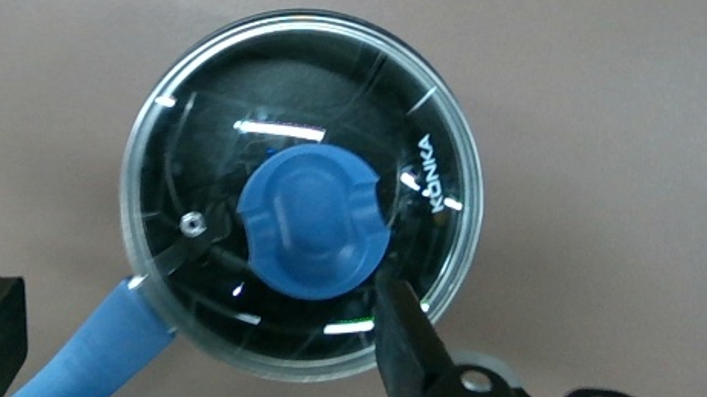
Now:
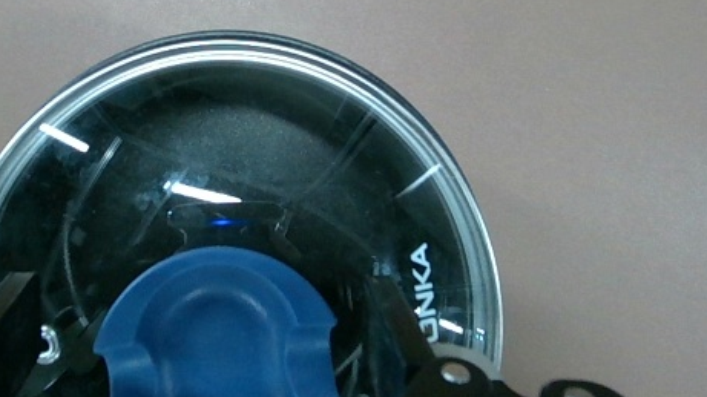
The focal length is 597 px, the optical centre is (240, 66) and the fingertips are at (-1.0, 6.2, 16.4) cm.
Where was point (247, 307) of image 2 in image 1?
[323, 177]
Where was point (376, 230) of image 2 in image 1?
[393, 129]
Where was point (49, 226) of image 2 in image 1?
[180, 153]
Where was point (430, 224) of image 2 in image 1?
[429, 123]
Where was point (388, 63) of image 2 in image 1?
[390, 15]
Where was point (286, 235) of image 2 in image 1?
[333, 140]
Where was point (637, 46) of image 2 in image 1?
out of view
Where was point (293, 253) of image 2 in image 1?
[344, 145]
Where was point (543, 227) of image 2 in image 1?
[515, 124]
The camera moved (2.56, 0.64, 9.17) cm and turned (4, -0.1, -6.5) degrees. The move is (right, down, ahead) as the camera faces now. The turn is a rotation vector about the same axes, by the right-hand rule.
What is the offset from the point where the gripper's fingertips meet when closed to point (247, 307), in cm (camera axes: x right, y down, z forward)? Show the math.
In image 1: (323, 177)
Lens distortion: small
Corrected for the turn = (323, 177) rotated by (-4, 0.1, 6.5) degrees = (310, 230)
Disparity in y = 230 - 307 = -77 px
Pixels from centre = 230 - 66 = 164 px
Depth = (focal length * move down - pixels from centre * move ahead) / disparity = (597 * 0.64 - 164 * 9.17) / (-77) = (382.08 - 1503.88) / (-77) = -1121.8 / (-77) = 14.6 cm
Right of the camera = (x - centre x) * depth / focal length = (247 - 240) * 14.6 / 597 = 0.2 cm
Down from the camera = (y - centre y) * depth / focal length = (307 - 66) * 14.6 / 597 = 5.9 cm
From the fingertips = (right, down, depth) - fingertips = (0.2, 5.9, 14.6) - (-1.0, 6.2, 16.4) = (1.2, -0.3, -1.8) cm
Between the fingers? yes
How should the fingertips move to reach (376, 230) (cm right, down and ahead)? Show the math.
In image 1: (393, 129)
Lens distortion: small
Corrected for the turn = (393, 129) rotated by (-4, 0.1, 6.5) degrees = (385, 189)
Disparity in y = 189 - 230 = -41 px
Pixels from centre = 189 - 66 = 123 px
Depth = (focal length * move down - pixels from centre * move ahead) / disparity = (597 * 0.64 - 123 * 9.17) / (-41) = (382.08 - 1127.91) / (-41) = -745.83 / (-41) = 18.2 cm
Right of the camera = (x - centre x) * depth / focal length = (376 - 240) * 18.2 / 597 = 4.1 cm
Down from the camera = (y - centre y) * depth / focal length = (230 - 66) * 18.2 / 597 = 5.0 cm
From the fingertips = (right, down, depth) - fingertips = (4.1, 5.0, 18.2) - (-1.0, 6.2, 16.4) = (5.1, -1.2, 1.8) cm
Between the fingers? no
